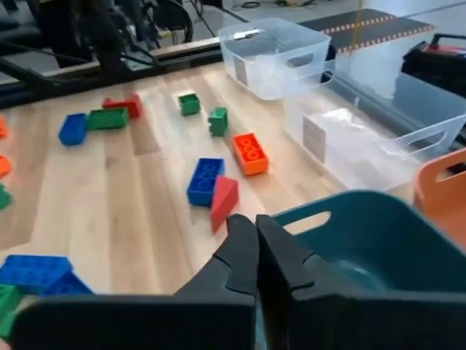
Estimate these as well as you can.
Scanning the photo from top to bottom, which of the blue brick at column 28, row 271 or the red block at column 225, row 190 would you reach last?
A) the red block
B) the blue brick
B

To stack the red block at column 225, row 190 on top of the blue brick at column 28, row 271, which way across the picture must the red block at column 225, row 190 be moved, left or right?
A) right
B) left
B

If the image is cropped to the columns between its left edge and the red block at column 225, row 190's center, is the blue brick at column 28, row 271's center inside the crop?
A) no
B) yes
B

